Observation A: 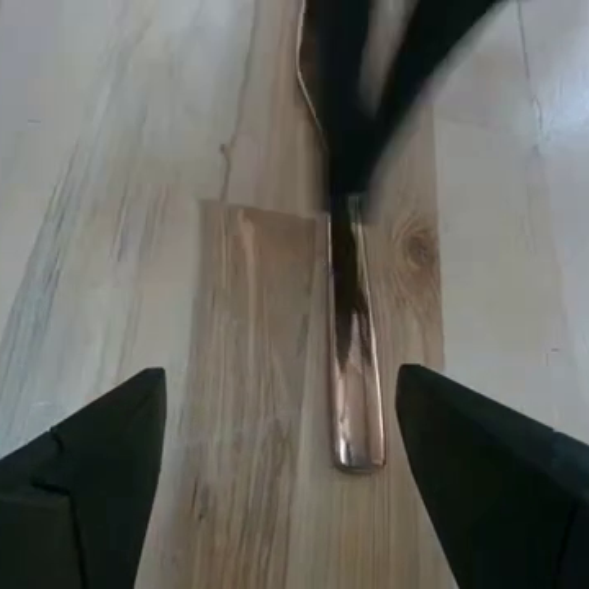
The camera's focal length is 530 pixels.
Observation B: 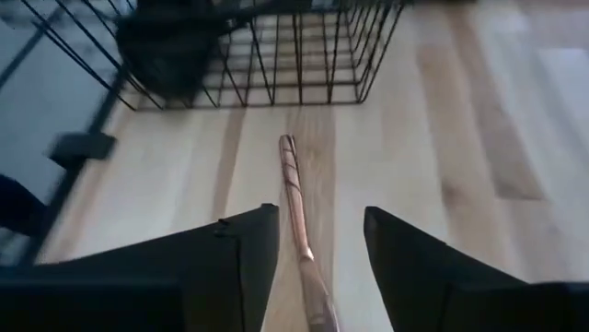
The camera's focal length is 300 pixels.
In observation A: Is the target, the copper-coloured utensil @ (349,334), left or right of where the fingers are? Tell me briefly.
Right, that's it.
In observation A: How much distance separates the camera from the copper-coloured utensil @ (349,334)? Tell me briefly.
Looks like 16.7 cm.
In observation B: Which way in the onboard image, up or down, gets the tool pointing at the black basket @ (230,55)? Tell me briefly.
Up, in the image.
